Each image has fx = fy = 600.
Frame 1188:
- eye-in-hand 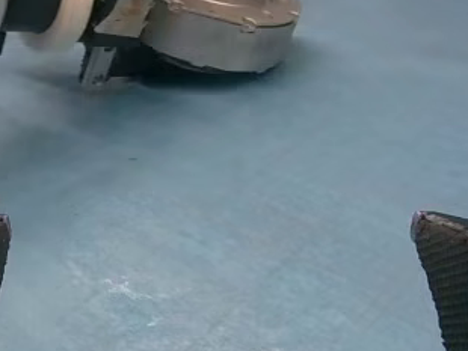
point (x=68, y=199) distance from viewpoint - 24.9cm
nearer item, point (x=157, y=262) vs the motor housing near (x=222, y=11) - point (x=157, y=262)
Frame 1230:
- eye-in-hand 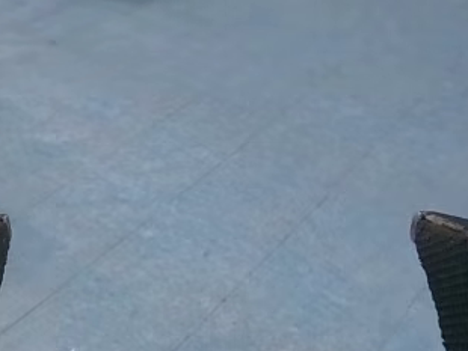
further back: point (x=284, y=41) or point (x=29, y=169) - point (x=284, y=41)
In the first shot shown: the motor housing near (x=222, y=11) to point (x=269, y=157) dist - 9.3cm
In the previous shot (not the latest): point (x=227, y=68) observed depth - 33.1cm
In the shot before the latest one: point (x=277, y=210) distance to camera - 24.1cm
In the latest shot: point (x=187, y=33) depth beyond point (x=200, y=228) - 11.5cm
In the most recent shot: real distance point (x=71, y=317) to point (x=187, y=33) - 18.8cm
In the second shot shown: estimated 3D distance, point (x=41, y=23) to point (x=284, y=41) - 13.6cm
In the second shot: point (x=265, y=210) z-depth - 20.7cm
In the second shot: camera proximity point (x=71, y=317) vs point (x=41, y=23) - point (x=71, y=317)
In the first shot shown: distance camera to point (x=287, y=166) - 26.8cm
